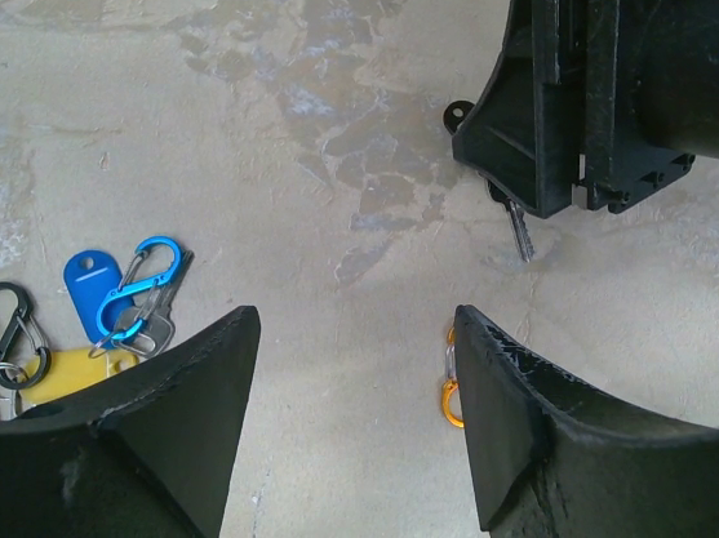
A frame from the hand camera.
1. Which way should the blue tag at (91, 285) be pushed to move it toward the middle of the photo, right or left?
right
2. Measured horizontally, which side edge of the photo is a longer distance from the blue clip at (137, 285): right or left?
right
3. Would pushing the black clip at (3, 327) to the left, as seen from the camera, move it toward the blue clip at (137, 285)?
no
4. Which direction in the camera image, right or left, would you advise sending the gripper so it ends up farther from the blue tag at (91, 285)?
right
